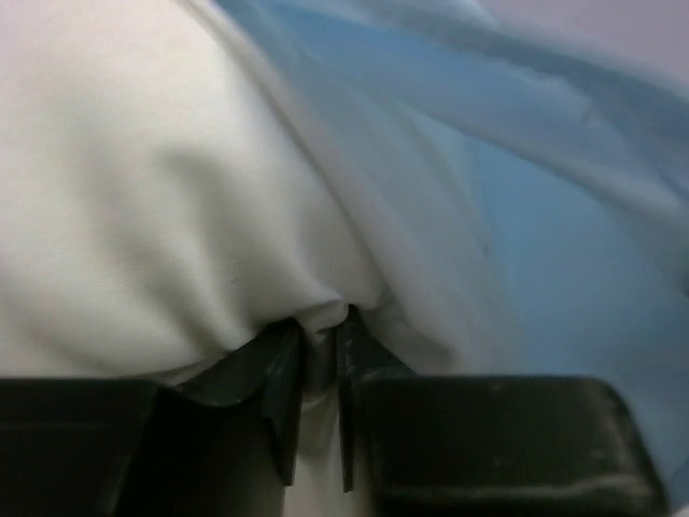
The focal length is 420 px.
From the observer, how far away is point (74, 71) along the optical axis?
0.363ft

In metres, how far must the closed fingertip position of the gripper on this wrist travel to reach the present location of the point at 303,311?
0.036

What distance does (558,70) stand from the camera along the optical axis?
155mm

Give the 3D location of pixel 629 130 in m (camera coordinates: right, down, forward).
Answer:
(0.111, -0.050, 0.158)

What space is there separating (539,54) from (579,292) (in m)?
0.088

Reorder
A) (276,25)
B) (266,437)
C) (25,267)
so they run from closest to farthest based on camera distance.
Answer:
(266,437) < (25,267) < (276,25)

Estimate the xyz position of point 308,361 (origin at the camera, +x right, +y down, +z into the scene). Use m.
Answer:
(-0.008, 0.027, 0.116)

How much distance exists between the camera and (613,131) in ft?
0.521

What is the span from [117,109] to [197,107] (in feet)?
0.069

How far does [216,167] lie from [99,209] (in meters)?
0.032

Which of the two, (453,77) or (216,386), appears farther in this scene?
(453,77)

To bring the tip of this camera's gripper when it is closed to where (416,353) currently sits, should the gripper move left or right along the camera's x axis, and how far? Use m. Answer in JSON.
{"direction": "right", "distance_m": 0.028}

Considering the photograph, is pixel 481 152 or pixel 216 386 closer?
pixel 216 386

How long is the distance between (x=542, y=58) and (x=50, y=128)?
0.531ft

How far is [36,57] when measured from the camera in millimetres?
108

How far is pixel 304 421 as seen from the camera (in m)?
0.117

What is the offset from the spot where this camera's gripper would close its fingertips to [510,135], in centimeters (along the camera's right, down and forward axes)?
(6.9, -6.4, 0.5)

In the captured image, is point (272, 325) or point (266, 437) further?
point (272, 325)

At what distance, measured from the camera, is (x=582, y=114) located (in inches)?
6.23

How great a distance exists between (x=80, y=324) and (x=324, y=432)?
0.069 meters

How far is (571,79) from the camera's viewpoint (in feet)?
0.513

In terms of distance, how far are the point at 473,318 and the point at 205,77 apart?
0.105 metres

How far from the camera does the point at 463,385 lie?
0.112 ft

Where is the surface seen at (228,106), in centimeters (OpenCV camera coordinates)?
(-2.9, -4.2, 11.4)

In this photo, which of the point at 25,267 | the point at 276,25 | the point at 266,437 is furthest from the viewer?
the point at 276,25

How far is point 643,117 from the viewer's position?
15.6cm
